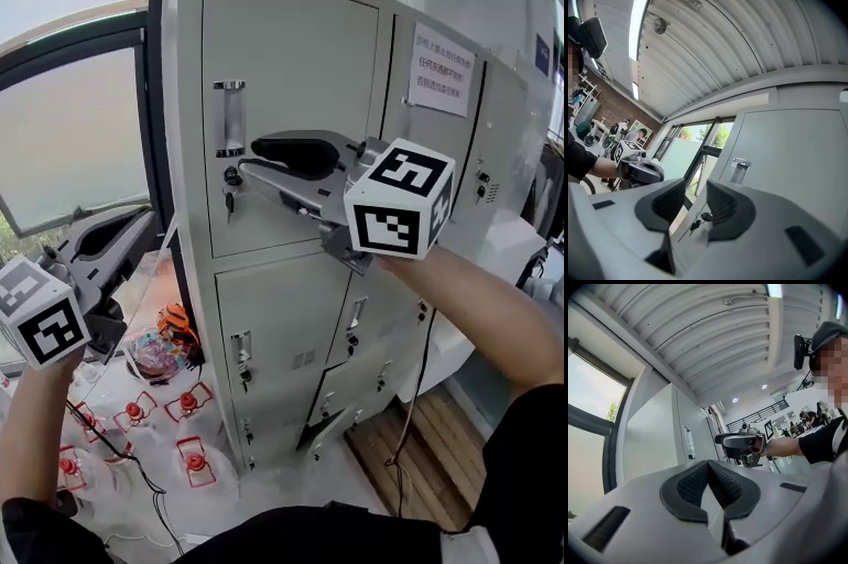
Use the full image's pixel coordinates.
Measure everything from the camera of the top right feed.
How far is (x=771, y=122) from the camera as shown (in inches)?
6.86

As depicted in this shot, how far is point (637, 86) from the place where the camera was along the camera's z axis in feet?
5.171

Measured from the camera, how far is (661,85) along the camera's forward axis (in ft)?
5.911

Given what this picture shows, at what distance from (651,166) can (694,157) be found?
1.185 m

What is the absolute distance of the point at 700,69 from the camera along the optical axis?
1142 mm

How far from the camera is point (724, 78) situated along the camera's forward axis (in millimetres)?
1165

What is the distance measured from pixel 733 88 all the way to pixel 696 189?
167.4cm

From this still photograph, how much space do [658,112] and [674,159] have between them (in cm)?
313.3

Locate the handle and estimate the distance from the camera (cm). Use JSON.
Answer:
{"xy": [740, 169], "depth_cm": 16.7}

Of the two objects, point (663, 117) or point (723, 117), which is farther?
point (663, 117)

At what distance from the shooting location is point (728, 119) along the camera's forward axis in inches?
59.12

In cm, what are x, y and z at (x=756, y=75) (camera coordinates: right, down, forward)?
(69.5, -87.3, 89.6)

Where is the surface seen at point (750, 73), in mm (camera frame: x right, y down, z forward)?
(615, -911, 923)

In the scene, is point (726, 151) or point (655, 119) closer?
point (726, 151)

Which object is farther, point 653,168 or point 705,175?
point 705,175

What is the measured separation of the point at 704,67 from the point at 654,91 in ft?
6.721

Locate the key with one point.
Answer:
(695, 223)

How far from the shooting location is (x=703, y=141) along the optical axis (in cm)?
147.1

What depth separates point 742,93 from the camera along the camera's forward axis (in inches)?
42.50
